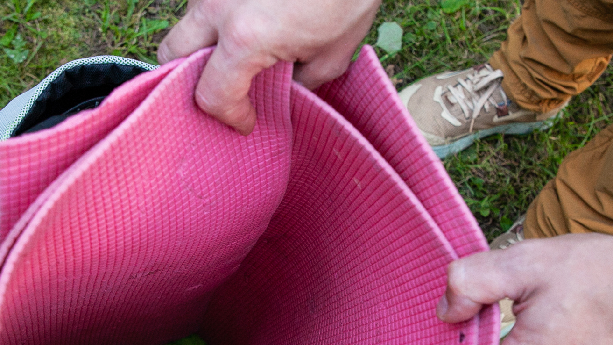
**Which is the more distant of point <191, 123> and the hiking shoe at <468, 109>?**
The hiking shoe at <468, 109>.

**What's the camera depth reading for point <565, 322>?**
42.3 cm.

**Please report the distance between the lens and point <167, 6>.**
92.2 cm.

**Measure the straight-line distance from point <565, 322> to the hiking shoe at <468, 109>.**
51.1 cm.

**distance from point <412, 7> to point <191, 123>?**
61.4 cm.

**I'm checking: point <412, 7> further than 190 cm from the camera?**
Nope.

